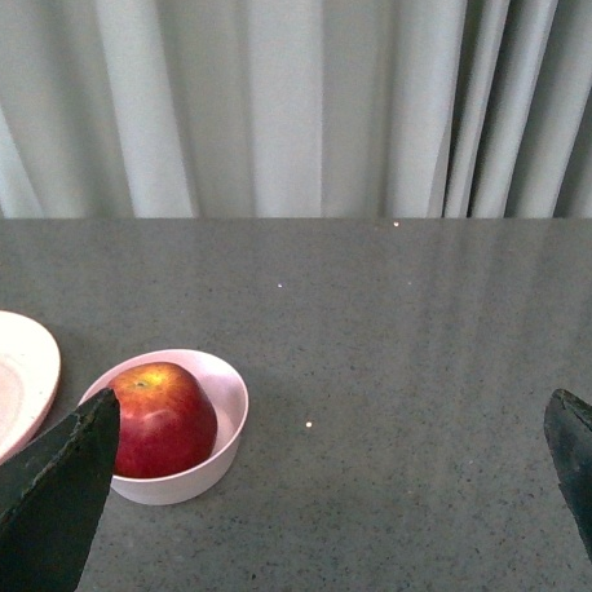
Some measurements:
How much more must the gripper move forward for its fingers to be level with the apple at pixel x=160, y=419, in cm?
16.7 centimeters
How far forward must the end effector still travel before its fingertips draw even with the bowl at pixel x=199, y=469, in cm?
15.5 centimeters
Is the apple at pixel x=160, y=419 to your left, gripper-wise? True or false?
True
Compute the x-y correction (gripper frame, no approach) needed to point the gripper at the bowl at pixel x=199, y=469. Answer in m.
0.067 meters to the left; 0.201 meters down
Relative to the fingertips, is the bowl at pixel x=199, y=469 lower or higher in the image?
Lower
